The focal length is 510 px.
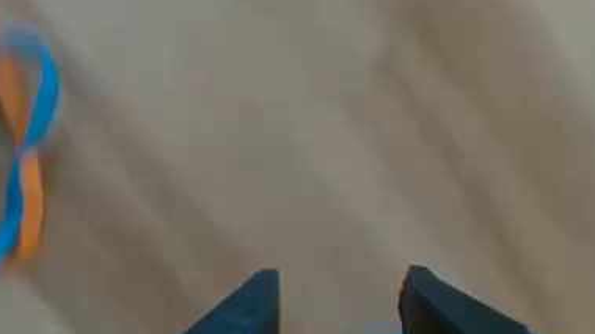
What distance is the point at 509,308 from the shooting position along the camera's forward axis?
0.509ft

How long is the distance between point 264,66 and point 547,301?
113 mm

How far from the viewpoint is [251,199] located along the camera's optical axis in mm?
150

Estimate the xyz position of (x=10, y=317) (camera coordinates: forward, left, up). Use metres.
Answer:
(0.145, 0.084, -0.044)

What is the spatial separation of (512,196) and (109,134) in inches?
4.78

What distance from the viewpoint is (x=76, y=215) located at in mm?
146

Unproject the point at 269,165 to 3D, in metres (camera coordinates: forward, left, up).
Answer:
(0.150, 0.008, 0.000)

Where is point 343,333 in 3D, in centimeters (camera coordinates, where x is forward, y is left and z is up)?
(15.2, -1.4, -5.0)

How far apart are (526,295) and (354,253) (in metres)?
0.056

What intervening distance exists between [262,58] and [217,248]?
0.187 feet

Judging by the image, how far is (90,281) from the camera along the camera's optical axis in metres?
0.147

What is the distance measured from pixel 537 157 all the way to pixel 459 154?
2.5 centimetres

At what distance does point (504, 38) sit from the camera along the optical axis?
0.155 meters

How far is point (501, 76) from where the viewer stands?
15.5 cm

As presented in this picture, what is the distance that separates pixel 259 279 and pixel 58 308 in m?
0.085

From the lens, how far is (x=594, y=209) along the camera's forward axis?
15.7cm

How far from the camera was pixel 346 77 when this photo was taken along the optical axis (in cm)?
15.2

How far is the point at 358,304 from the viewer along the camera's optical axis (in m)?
0.152
